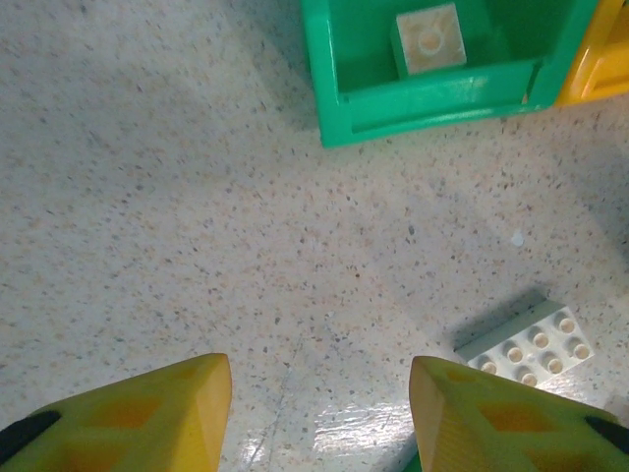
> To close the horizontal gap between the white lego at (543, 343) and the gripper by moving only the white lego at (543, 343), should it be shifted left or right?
left
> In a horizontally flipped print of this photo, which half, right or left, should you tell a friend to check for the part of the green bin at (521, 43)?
left
